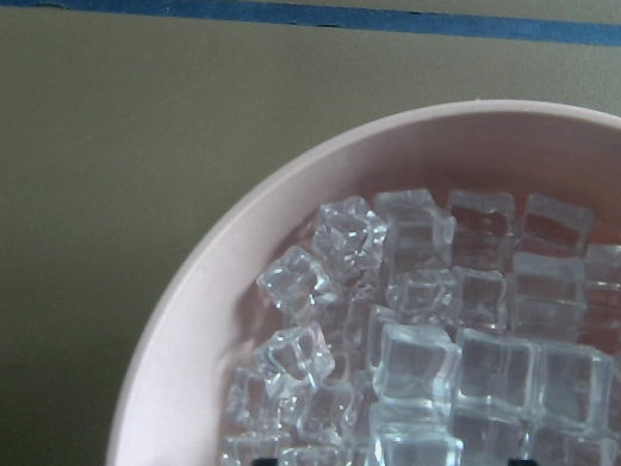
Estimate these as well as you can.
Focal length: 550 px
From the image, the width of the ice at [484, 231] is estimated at 2 cm.
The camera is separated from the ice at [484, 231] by 19 cm.
